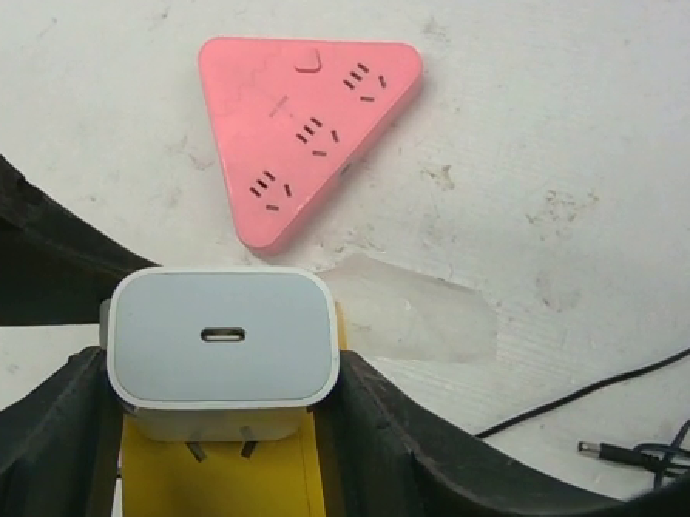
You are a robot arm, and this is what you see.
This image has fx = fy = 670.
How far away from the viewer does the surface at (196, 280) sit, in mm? Around 123 mm.
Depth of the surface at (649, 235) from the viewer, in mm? Roughly 387 mm from the viewpoint.
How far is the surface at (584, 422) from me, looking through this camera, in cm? I'd estimate 36.9 cm.
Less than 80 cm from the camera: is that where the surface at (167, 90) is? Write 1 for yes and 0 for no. 1
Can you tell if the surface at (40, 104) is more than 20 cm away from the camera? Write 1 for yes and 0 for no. 1
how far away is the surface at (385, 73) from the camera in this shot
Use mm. That's 401 mm.
